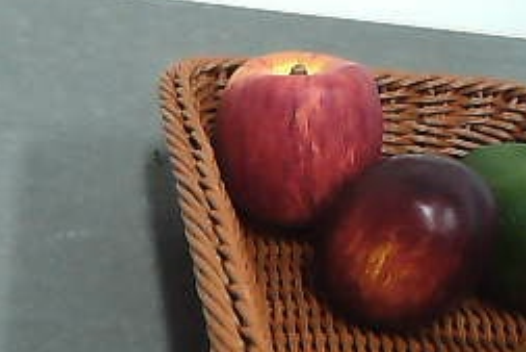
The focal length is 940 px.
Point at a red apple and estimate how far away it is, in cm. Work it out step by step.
Pixel: (298, 130)
Edge pixels: (298, 53), (298, 225)
Apparent size = 225 − 53 = 172 px
Actual size ≈ 7.0 cm
Depth = focal length × actual size ÷ apparent size = 940 × 7.0 ÷ 172 = 38.3 cm
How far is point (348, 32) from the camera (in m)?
0.695
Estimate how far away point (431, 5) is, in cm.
72.5
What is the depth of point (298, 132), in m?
0.363
